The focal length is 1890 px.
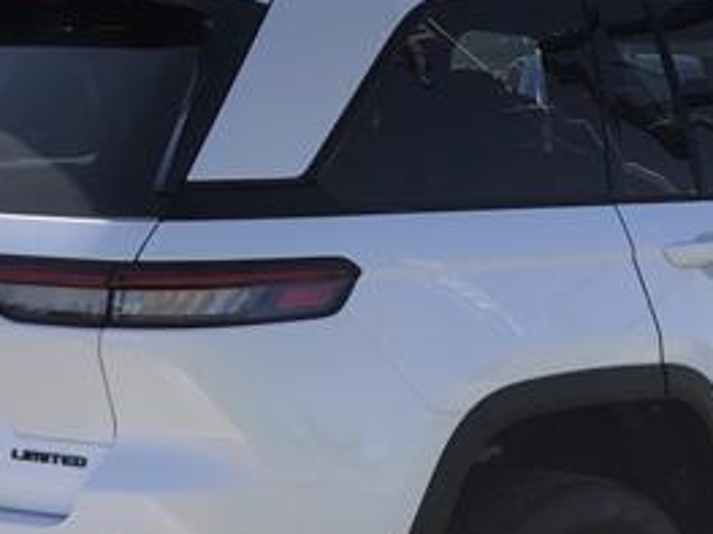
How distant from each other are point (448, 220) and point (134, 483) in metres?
0.78

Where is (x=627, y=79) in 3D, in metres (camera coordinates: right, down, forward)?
(0.59, -0.40, 4.08)

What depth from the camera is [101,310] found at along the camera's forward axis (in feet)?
10.9

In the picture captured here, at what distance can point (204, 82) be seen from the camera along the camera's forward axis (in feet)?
11.4

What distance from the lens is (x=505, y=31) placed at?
3.90 metres

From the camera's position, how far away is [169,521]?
3.28 m

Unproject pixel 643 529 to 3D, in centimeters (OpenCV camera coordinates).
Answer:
(58, 53, 378)

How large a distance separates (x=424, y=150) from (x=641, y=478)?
92 centimetres

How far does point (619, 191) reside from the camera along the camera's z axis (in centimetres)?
390

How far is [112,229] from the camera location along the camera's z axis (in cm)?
334

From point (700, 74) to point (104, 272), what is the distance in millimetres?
1578

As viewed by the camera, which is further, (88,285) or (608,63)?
(608,63)

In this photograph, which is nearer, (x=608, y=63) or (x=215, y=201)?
(x=215, y=201)

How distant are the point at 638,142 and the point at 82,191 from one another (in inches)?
48.5

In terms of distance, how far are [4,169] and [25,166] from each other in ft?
0.17

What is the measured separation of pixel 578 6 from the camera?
4066mm

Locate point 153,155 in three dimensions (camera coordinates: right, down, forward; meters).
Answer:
(-0.36, -0.20, 3.43)

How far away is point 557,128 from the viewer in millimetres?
3889

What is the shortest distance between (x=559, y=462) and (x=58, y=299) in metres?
1.15

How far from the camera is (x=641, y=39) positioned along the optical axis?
414cm
